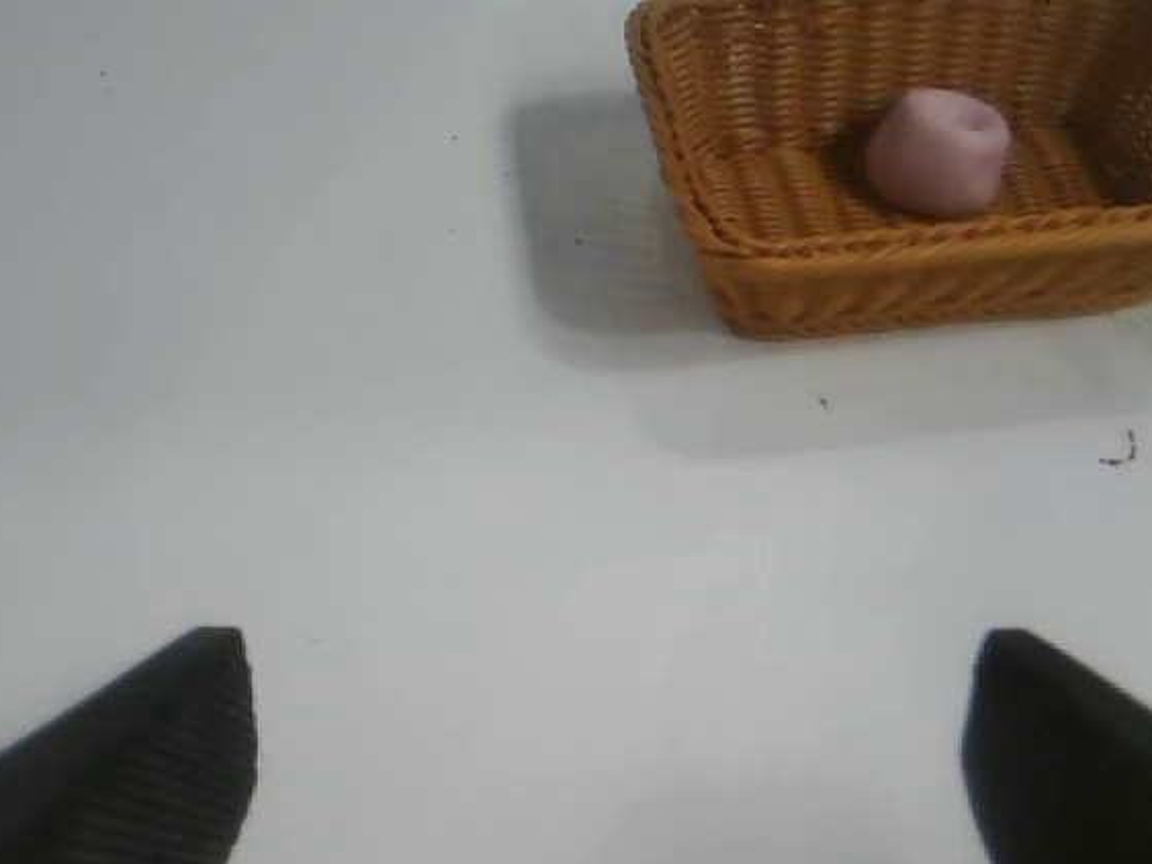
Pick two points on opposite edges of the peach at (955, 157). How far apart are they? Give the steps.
Actual size ≈ 6.2 cm
Edges: (869, 135), (1005, 171)
Size in pixels = √((1005 − 869)² + (171 − 135)²) = 141 px
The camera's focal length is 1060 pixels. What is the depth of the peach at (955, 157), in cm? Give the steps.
Distance = focal length × actual size ÷ size in pixels = 1060 × 6.2 ÷ 141 = 46.6 cm
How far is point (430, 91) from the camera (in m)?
0.532
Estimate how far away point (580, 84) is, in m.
0.540
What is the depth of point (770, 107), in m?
0.495
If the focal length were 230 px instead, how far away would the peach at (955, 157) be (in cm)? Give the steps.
Distance = focal length × actual size ÷ size in pixels = 230 × 6.2 ÷ 141 = 10.1 cm
